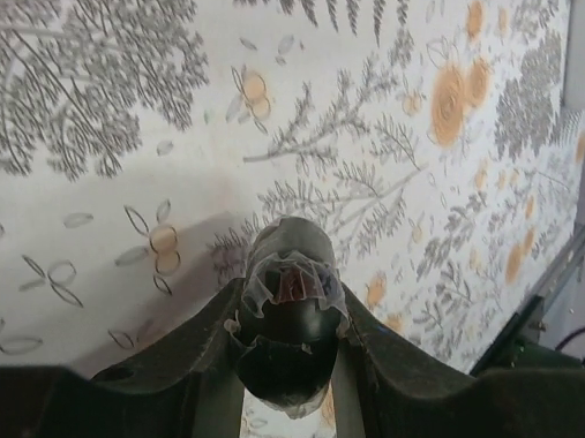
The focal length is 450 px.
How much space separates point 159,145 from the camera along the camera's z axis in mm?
136

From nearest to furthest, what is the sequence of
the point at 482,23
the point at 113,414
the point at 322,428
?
the point at 113,414, the point at 322,428, the point at 482,23

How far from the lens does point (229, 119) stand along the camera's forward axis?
15.3cm

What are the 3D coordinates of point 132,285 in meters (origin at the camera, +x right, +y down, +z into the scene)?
(-0.049, 0.020, 0.137)

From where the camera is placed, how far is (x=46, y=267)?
118 mm

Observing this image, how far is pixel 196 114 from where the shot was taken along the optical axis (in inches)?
5.66

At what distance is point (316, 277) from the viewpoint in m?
0.104

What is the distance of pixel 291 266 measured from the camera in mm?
104

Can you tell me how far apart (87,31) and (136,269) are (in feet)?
0.219

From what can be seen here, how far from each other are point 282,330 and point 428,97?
0.636 ft

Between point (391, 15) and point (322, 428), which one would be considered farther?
point (391, 15)

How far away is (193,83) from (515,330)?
0.447 m

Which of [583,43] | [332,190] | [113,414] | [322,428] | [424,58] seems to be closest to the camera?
[113,414]

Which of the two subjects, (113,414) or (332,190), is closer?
(113,414)

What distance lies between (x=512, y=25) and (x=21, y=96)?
32.1 cm

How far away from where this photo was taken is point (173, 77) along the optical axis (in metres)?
0.135

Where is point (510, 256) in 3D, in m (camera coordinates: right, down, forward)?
(0.199, 0.034, 0.411)

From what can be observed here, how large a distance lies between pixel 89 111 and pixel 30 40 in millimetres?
20

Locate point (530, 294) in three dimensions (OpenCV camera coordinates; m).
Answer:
(0.262, 0.083, 0.493)

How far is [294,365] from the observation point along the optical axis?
9.5cm

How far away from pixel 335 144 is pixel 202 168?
70 mm

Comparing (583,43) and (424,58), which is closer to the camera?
(424,58)

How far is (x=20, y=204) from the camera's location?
111 millimetres
